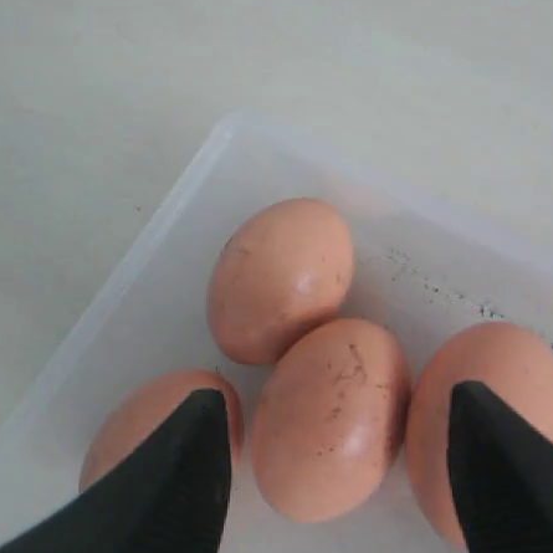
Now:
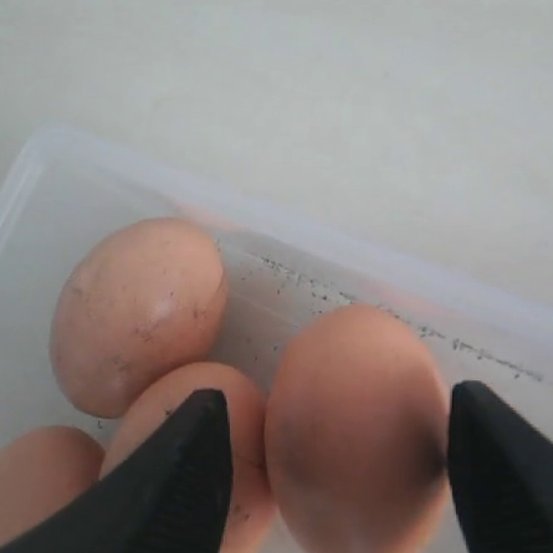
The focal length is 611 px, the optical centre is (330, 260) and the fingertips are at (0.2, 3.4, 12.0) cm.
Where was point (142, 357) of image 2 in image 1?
[289, 315]
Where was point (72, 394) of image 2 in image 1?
[225, 341]
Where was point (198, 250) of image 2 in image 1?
[342, 230]
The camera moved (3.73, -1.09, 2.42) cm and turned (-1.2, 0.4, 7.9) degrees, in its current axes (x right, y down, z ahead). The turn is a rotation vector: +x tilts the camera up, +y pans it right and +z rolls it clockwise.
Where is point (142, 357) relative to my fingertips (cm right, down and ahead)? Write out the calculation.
Match in image 1: (289, 315)
Lens distortion: small
Corrected for the turn = (289, 315) rotated by (1.2, -0.4, -7.9) degrees = (292, 308)
Shift in x = 292 - 142 = 150 px
Pixels from centre = 292 - 330 = -38 px
Depth = (focal length * move right - pixels from centre * move ahead) / shift = (611 * 3.73 - (-38) * 2.42) / 150 = (2279.03 - (-91.96)) / 150 = 2370.99 / 150 = 15.8 cm
Right of the camera = (x - centre x) * depth / focal length = (142 - 330) * 15.8 / 611 = -4.9 cm
Down from the camera = (y - centre y) * depth / focal length = (357 - 260) * 15.8 / 611 = 2.5 cm
Offset = (right, down, depth) - fingertips = (-4.9, 2.5, 15.8) - (0.2, 3.4, 12.0) = (-5.1, -0.9, 3.8) cm
Would closing now pinch that exact spot? no
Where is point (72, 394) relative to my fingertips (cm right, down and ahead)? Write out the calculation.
Match in image 1: (225, 341)
Lens distortion: small
Corrected for the turn = (225, 341) rotated by (1.2, -0.4, -7.9) degrees = (232, 342)
Shift in x = 232 - 72 = 160 px
Pixels from centre = 232 - 330 = -98 px
Depth = (focal length * move right - pixels from centre * move ahead) / shift = (611 * 3.73 - (-98) * 2.42) / 160 = (2279.03 - (-237.16)) / 160 = 2516.19 / 160 = 15.7 cm
Right of the camera = (x - centre x) * depth / focal length = (72 - 330) * 15.7 / 611 = -6.6 cm
Down from the camera = (y - centre y) * depth / focal length = (394 - 260) * 15.7 / 611 = 3.4 cm
Offset = (right, down, depth) - fingertips = (-6.6, 3.4, 15.7) - (0.2, 3.4, 12.0) = (-6.8, 0.0, 3.7) cm
Would closing now pinch that exact spot? no
